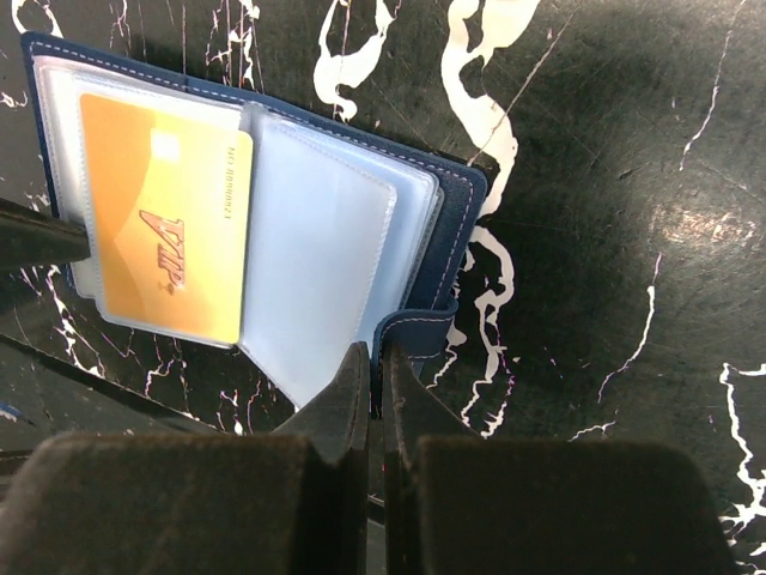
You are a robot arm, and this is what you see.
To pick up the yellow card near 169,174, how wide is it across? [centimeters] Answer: 5.5 centimeters
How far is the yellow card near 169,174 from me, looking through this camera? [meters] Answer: 0.151 meters
